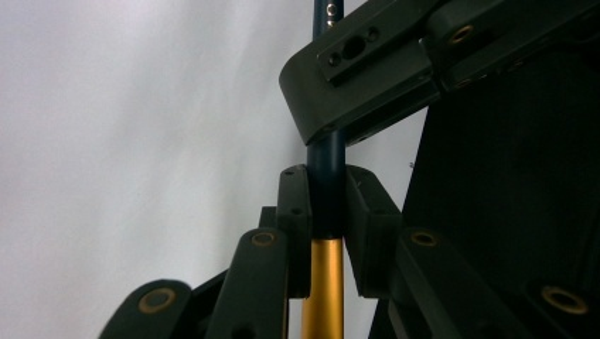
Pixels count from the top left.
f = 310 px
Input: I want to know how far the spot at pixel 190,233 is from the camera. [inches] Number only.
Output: 5.9
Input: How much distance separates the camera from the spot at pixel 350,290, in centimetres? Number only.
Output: 17.7
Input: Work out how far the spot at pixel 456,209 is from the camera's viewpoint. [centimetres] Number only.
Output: 19.4
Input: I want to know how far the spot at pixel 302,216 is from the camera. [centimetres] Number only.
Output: 6.8
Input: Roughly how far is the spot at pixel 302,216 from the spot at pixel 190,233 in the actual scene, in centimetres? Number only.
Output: 10.1
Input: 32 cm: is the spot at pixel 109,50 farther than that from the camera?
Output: nope
